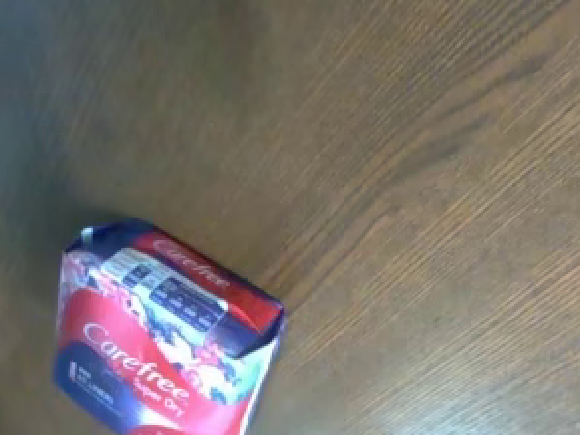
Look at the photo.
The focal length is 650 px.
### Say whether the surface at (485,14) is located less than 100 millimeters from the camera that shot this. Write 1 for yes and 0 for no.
0

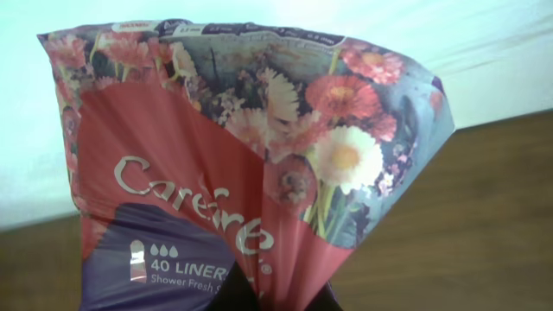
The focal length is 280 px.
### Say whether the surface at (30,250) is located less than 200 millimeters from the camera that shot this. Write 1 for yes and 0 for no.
0

